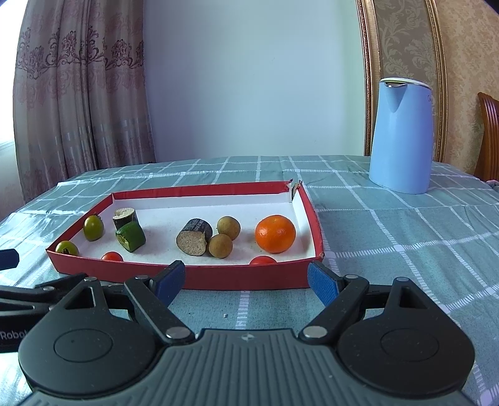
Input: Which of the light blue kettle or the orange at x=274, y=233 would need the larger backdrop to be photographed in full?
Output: the light blue kettle
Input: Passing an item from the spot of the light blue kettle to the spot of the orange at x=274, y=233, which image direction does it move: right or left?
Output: left
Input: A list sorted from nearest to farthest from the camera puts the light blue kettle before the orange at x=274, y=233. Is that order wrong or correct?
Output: wrong
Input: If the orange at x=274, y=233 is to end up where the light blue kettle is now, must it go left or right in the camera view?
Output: right
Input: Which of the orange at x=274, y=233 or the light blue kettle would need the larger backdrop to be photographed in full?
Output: the light blue kettle
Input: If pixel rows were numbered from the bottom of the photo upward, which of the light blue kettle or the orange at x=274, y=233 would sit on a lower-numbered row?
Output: the orange
